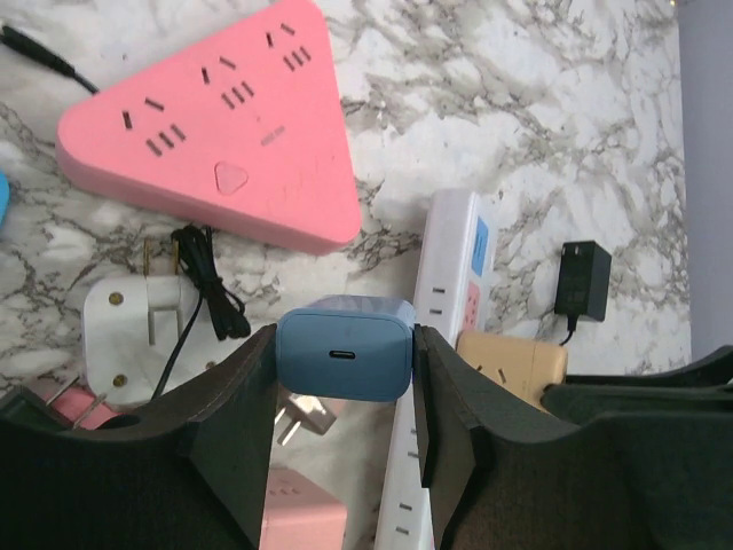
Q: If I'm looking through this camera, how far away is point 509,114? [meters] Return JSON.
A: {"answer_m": 0.397}
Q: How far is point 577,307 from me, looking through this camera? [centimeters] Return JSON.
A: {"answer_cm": 42.1}
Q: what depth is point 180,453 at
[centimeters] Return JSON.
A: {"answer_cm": 6.6}
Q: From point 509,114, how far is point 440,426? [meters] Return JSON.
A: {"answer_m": 0.366}
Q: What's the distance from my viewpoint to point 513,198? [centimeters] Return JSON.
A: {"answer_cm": 39.9}
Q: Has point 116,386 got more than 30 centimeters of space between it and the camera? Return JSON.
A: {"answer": false}
